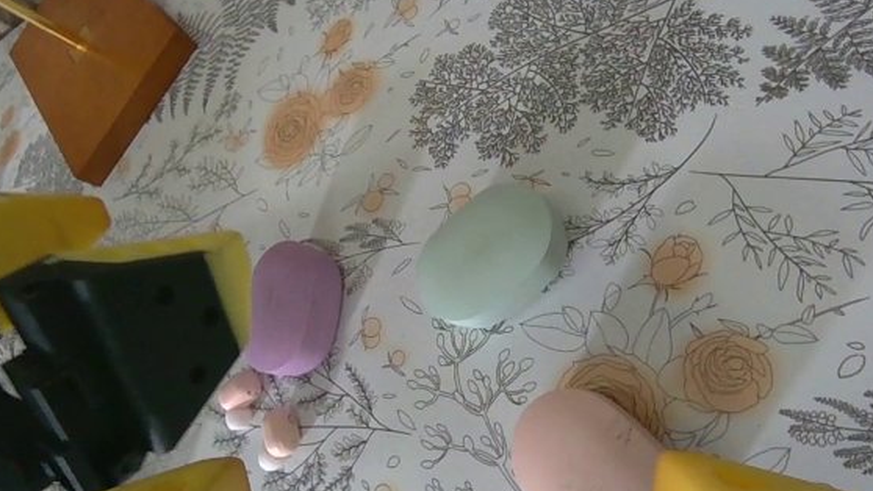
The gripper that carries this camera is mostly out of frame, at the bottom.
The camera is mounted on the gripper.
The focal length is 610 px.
Operator: The shut pink case at x=596, y=479 closer than 20 centimetres to the fingertips? Answer yes or no.
Robot: yes
Operator: How far should the hand move laterally to line up with the shut lilac case at x=293, y=305? Measure in cm. Round it. Spell it out.
Robot: left: six centimetres
Operator: In the direction the gripper is pointing, how far off is the shut mint case at x=487, y=254? Measure in cm. Round it. Spell it out.
Robot: thirteen centimetres
